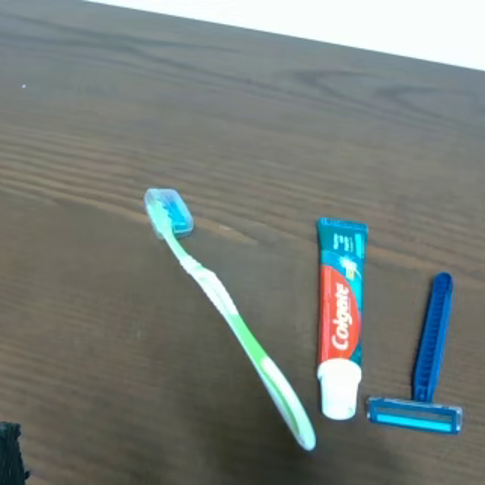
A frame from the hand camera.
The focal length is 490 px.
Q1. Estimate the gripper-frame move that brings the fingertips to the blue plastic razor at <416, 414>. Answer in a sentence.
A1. The gripper should go 8 centimetres to the right, 10 centimetres down and 12 centimetres forward.

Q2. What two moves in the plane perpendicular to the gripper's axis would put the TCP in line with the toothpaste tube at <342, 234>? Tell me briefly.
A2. Move 6 centimetres to the right and 5 centimetres down.

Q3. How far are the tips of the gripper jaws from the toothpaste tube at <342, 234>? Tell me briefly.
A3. The gap is 24 centimetres.

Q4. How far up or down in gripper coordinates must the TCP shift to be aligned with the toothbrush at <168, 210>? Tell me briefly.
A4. Move 3 centimetres down.

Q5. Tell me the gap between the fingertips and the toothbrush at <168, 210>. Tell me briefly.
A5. It's 24 centimetres.

